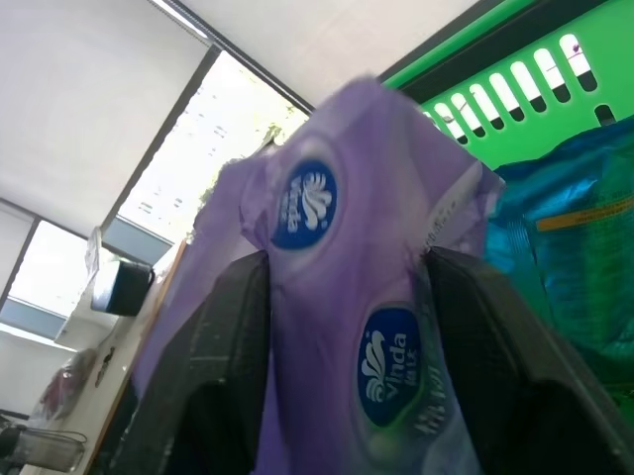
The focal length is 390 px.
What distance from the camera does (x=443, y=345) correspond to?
0.290 feet

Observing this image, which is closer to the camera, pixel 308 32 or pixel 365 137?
pixel 365 137

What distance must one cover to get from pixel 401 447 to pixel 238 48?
102.5cm

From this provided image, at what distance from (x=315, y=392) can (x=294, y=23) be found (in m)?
0.893

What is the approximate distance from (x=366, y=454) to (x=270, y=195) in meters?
0.064

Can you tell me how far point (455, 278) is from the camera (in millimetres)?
85

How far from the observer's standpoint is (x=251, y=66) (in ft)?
3.181

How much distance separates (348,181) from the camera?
8.8 centimetres

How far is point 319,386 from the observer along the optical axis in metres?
0.085

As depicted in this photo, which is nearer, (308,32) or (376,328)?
(376,328)

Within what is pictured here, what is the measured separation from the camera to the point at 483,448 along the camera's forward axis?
76 mm

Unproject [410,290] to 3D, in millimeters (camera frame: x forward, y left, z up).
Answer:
(90, -22, -12)

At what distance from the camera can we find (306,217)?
0.090m

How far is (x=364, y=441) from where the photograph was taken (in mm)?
83

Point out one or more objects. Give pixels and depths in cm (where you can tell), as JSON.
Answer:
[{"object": "purple packet", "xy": [337, 298], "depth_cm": 8.5}, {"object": "green basket", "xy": [555, 110]}]

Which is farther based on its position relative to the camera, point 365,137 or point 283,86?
point 283,86

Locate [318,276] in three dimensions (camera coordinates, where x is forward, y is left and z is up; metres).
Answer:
(0.086, 0.000, -0.008)
